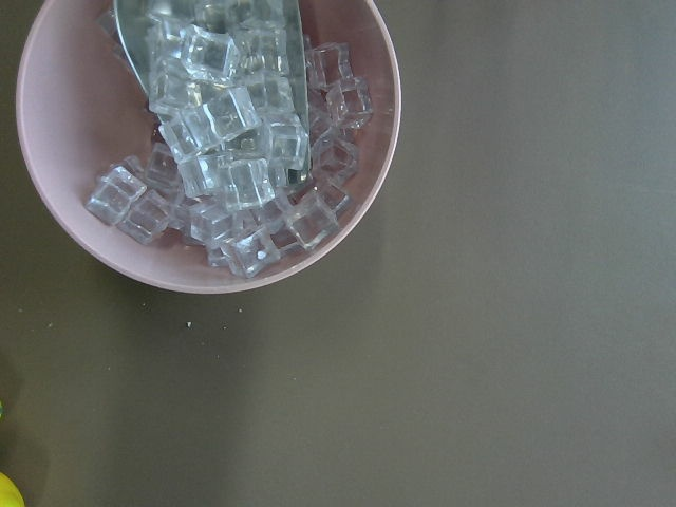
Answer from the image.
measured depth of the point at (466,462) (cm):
35
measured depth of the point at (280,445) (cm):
35
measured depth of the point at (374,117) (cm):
30
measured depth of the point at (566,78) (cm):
35
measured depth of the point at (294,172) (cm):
28
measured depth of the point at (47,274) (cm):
35
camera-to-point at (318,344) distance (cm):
35
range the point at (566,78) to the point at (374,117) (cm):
16
